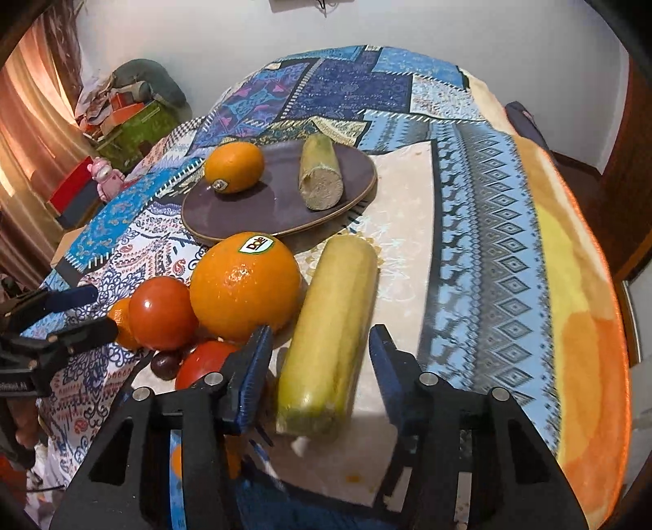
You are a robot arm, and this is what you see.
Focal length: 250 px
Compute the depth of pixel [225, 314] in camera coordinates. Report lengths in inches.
4.7 in
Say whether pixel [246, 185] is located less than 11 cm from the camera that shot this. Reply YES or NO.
NO
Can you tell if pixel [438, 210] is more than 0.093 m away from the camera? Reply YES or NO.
YES
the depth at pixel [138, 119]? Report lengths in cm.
99.0 cm
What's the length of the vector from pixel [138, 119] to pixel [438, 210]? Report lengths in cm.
163.5 cm
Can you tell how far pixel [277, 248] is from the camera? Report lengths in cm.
13.4 cm
